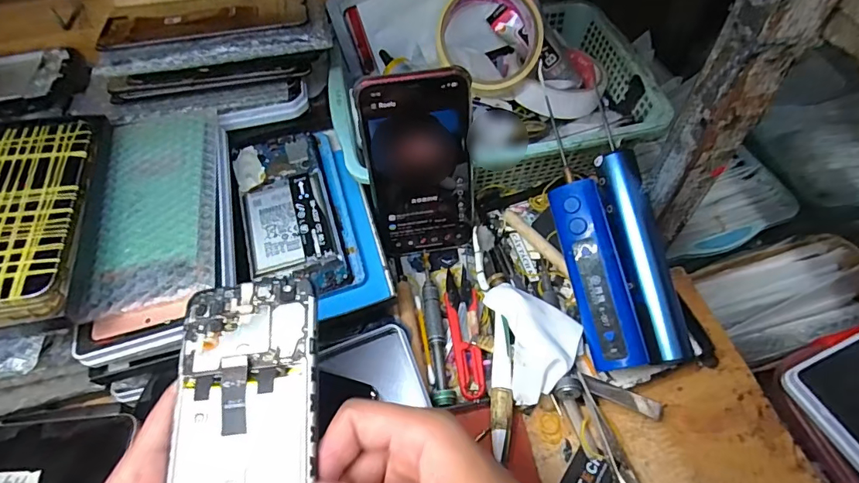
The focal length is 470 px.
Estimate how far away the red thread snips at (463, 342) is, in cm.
34.7
